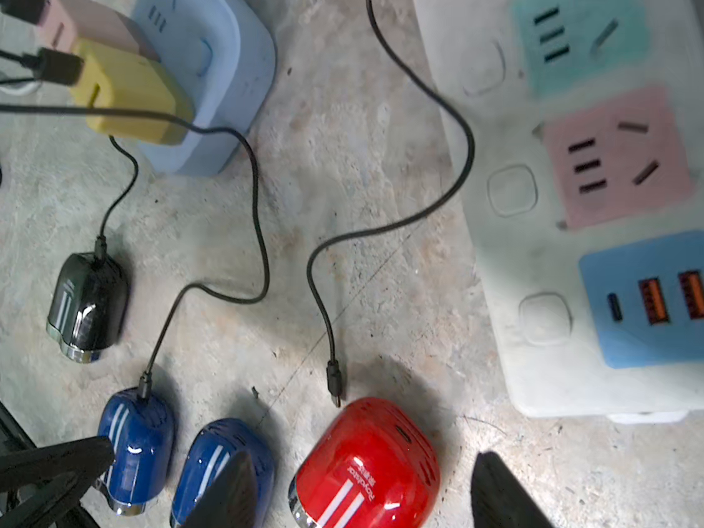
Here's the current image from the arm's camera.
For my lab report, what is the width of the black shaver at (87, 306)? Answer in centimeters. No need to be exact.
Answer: Around 5 cm across.
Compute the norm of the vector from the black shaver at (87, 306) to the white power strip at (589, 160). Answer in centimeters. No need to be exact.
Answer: Approximately 31 cm.
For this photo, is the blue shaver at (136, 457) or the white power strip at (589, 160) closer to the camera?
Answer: It looks like the white power strip is nearer.
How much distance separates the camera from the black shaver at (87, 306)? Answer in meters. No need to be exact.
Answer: Looks like 0.29 m.
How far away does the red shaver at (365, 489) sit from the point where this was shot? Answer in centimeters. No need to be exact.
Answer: It's roughly 18 cm from the lens.
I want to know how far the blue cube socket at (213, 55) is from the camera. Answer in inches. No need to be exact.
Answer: Depth: 8 in.
